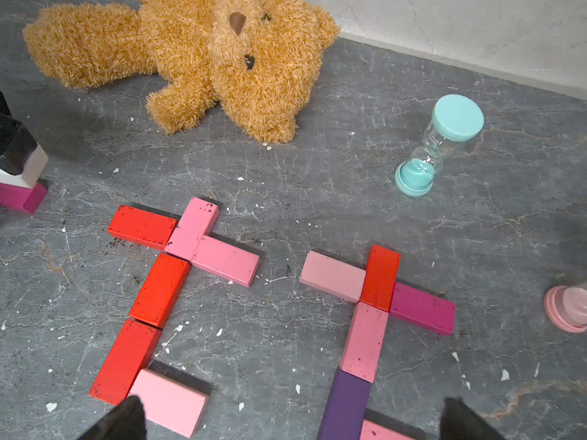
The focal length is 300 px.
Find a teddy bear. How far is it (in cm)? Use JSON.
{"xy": [237, 43], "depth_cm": 28.3}
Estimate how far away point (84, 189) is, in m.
0.32
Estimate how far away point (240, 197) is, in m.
0.33
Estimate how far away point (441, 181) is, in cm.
35.5
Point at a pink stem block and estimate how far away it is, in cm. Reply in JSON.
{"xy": [219, 258], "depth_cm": 28.9}
